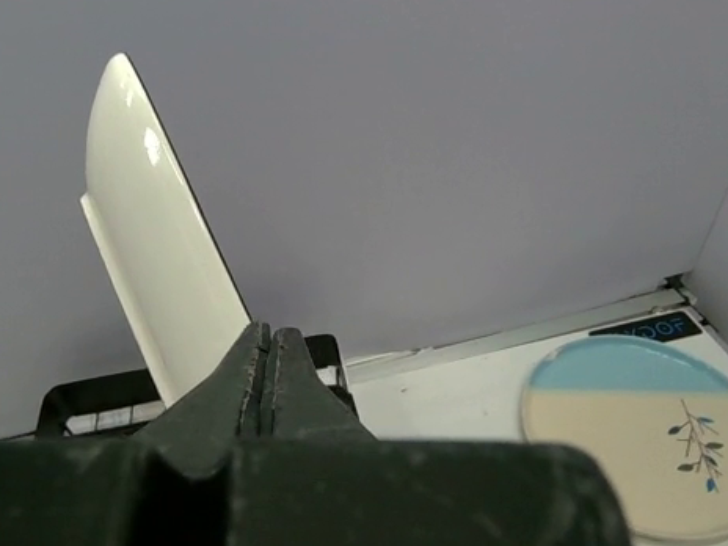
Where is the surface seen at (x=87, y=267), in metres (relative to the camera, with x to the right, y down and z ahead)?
(-0.237, -0.005, 0.506)

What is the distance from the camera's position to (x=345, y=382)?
2.101 ft

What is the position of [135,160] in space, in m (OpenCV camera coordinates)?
(-0.060, -0.030, 0.157)

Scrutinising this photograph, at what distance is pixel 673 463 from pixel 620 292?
0.736ft

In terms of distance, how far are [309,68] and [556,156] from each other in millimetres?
247

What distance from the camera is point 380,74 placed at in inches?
18.39

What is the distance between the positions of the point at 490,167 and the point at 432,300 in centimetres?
16.0

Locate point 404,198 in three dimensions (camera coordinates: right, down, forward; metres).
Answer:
(0.034, -0.066, 0.553)

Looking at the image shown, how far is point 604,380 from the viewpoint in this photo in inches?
24.65

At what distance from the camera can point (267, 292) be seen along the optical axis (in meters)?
0.585

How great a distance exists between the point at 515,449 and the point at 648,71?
0.579m

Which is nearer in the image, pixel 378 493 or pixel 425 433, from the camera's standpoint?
pixel 378 493

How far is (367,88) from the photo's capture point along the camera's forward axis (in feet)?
1.550

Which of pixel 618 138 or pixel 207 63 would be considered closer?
pixel 207 63

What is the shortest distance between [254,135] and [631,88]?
0.321m

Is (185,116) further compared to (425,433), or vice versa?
(425,433)

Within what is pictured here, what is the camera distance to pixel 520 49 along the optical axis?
48.7 cm

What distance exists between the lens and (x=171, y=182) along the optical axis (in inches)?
6.03

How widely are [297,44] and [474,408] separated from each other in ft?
1.243

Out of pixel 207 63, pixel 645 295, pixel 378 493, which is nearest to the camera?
pixel 378 493

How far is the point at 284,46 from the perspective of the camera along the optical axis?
43.2 cm

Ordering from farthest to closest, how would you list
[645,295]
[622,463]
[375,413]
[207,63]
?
[645,295]
[375,413]
[622,463]
[207,63]

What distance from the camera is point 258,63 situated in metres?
0.434
